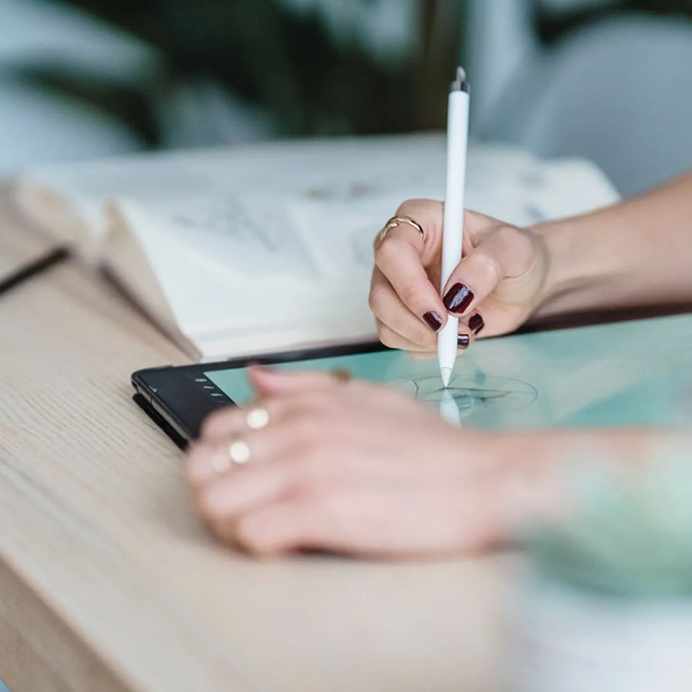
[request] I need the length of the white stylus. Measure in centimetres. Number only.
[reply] 16.2
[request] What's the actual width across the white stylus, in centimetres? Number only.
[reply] 0.8
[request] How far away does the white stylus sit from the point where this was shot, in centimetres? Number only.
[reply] 85.3
